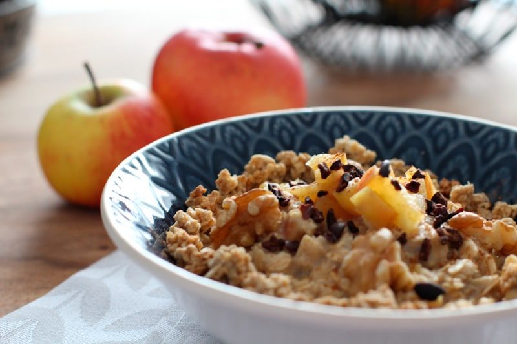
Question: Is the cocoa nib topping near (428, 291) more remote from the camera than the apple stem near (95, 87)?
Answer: no

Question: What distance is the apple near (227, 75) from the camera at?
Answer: 0.520 m

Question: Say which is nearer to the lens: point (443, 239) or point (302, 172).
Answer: point (443, 239)

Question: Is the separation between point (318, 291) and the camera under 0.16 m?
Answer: no

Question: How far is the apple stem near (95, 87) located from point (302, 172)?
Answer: 0.139 m

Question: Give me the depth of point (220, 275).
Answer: 0.334 m

